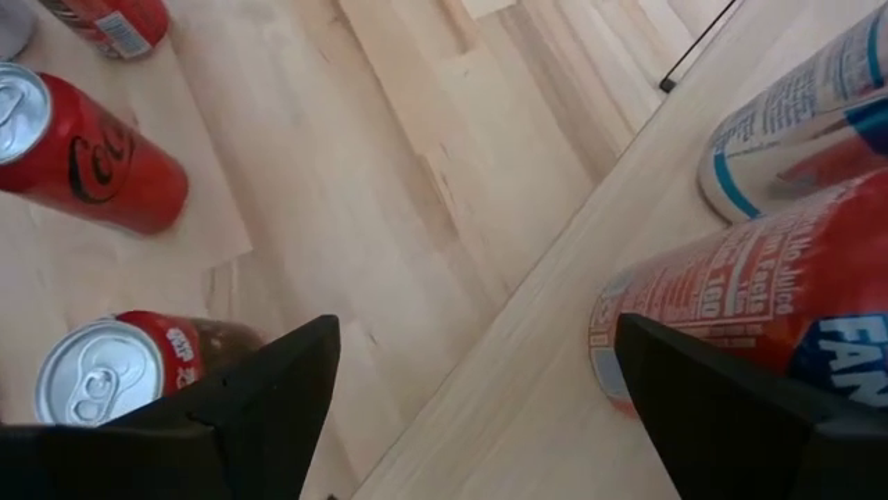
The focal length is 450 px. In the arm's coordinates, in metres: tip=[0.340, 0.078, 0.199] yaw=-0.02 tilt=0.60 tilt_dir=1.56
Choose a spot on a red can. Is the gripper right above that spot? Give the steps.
Red can: at (121, 25)
Where the gripper would land: (468, 341)
Gap right in the picture ≈ -0.243 m
Gap up in the picture ≈ 0.228 m
Picture right, in the arm's axes = (cos(yaw), sin(yaw)) = (cos(-0.02), sin(-0.02)) = (1.000, -0.020)
Picture up, in the arm's axes = (-sin(yaw), cos(yaw)) = (0.020, 1.000)
Move = gap right × picture right + gap up × picture up = -0.243 × (1.000, -0.020) + 0.228 × (0.020, 1.000) = (-0.238, 0.233) m
New position = tip + move = (0.340, 0.078) + (-0.238, 0.233) = (0.102, 0.311) m
Distance to move = √((-0.238)² + 0.233²) = 0.333 m
Lined up (within 0.02 m)? 0.333 ≥ 0.02, so no
